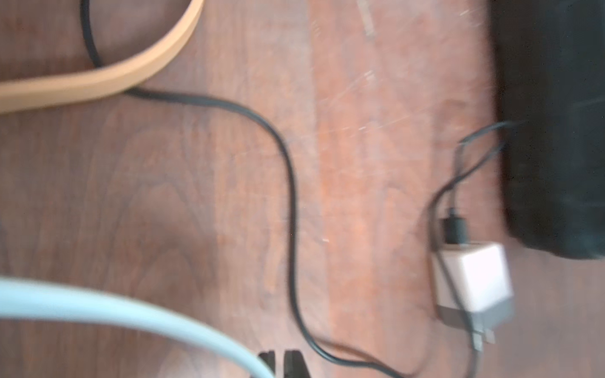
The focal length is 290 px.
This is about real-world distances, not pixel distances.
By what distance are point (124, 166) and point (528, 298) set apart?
1.019ft

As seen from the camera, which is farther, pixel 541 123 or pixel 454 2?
pixel 454 2

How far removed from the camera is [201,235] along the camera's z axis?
4.71 inches

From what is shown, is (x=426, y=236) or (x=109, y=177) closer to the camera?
(x=109, y=177)

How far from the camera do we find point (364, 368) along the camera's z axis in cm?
15.9

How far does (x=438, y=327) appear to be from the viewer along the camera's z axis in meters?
0.19

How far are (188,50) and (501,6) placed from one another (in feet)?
0.80

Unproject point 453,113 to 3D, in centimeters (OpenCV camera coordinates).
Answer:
(11.1, -5.2, 22.3)

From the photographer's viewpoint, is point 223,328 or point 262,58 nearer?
point 223,328

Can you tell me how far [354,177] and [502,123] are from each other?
131 millimetres

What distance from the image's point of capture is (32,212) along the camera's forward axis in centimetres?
9.1

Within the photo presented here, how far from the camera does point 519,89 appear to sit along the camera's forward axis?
22.0 cm

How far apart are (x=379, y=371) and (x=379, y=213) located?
8.4 centimetres

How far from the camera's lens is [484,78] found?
0.25m

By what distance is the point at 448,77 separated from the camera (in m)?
0.22

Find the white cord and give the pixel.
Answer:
[100,306]

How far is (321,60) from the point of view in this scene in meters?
0.17

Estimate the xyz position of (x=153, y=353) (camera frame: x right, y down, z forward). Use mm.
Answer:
(-58, 60, 105)
